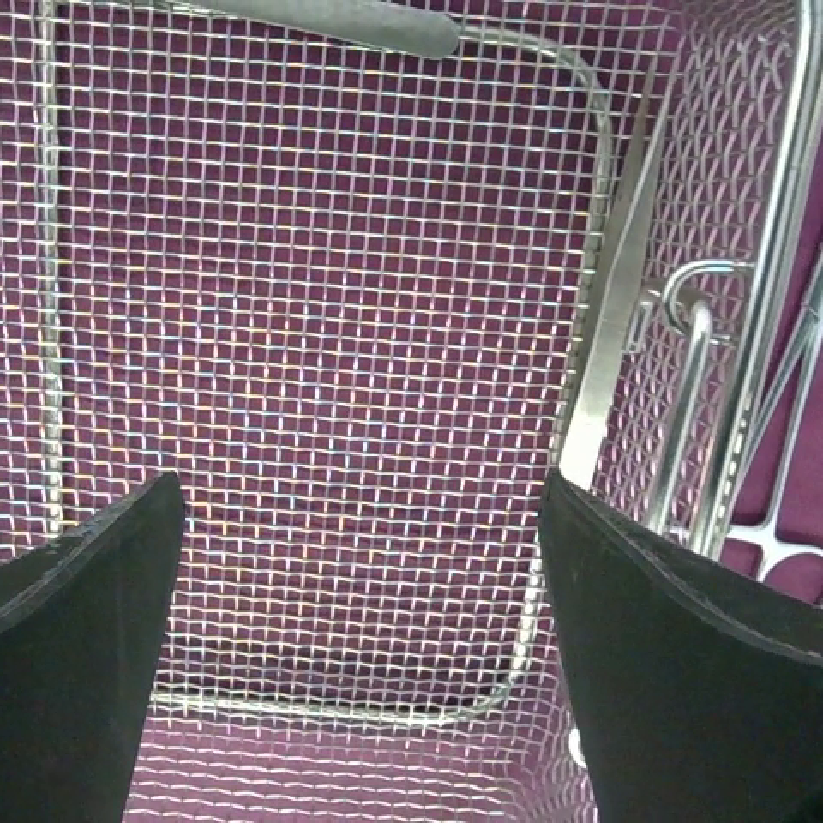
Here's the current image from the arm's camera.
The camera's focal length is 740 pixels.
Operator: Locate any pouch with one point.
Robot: I can't see the pouch here.
Operator: Where in the image do you see a slim steel instrument, and how far from the camera (in metres)?
Robot: column 614, row 328, 0.201 m
